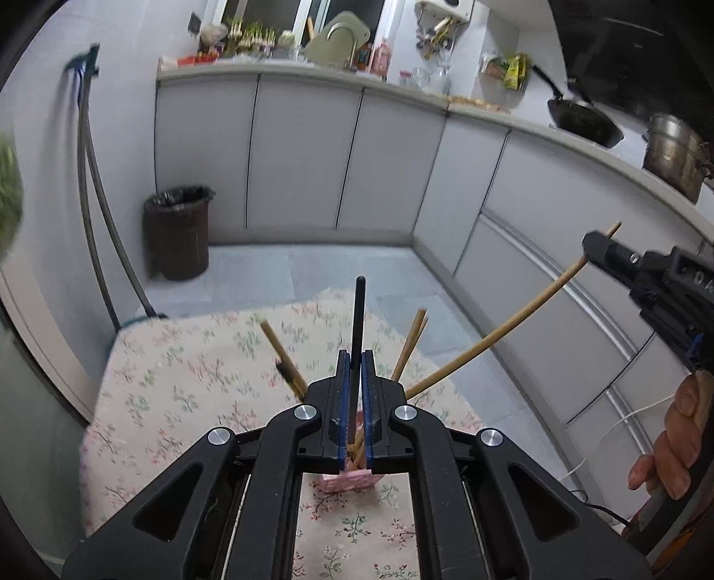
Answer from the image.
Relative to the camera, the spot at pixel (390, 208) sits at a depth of 124.6 cm.
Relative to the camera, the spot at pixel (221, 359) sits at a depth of 37.8 cm.
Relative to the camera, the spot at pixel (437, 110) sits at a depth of 97.6 cm.
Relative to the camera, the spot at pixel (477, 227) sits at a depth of 94.0 cm.
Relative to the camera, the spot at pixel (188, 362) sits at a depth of 35.6 cm.
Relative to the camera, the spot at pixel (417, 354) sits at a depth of 50.5 cm.
